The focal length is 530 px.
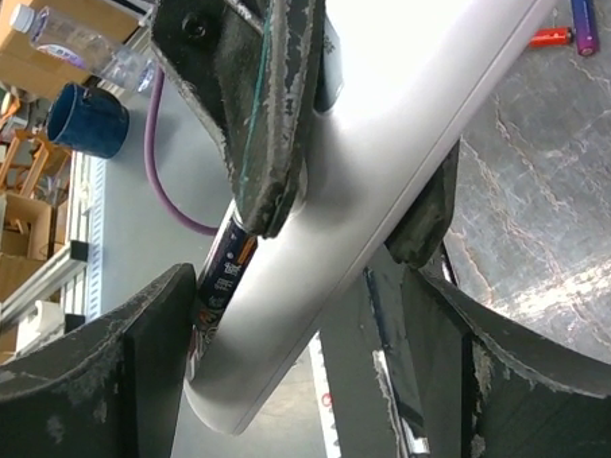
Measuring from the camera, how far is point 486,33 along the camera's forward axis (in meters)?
0.066

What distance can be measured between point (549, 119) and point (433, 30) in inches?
11.36

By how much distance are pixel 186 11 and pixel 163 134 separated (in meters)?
0.573

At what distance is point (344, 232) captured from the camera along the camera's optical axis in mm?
89

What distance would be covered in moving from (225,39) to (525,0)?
7.6 centimetres

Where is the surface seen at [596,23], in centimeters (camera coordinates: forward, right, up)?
(31.3, 17.7, 12.5)

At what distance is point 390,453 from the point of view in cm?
34.1

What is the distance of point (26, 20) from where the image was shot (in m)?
0.633

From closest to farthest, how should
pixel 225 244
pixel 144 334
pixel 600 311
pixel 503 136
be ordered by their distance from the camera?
pixel 144 334
pixel 225 244
pixel 600 311
pixel 503 136

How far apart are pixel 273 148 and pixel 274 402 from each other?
377 millimetres

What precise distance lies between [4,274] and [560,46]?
2.455 metres

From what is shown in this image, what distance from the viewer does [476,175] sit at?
1.140ft

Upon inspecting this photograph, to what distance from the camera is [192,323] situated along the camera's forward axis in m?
0.136

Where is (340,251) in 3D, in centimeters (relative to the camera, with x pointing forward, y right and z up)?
(9.2, 0.6, -0.4)

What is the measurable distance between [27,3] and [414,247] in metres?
0.853

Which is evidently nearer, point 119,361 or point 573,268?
point 119,361

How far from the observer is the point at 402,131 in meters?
0.076

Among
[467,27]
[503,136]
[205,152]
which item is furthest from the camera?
[205,152]

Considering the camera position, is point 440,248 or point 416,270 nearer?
point 416,270

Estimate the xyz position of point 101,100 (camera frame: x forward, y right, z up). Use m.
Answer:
(0.716, -0.280, 0.177)

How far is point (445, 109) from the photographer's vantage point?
0.242 feet

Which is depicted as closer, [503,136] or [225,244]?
[225,244]

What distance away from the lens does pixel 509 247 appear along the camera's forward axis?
32.1cm
